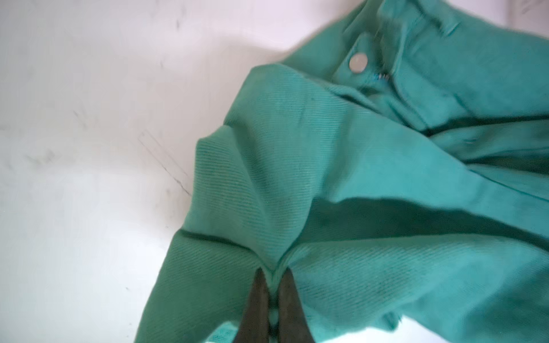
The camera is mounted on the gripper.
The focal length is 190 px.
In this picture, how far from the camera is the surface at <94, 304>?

19 cm

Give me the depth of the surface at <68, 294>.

18 cm

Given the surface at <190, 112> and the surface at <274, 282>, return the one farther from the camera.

The surface at <190, 112>

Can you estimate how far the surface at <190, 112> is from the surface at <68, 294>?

20 cm

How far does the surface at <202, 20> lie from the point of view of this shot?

20 cm

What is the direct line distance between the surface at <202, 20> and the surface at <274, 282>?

24 cm

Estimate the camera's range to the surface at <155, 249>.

19 cm

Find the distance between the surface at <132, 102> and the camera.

19 cm

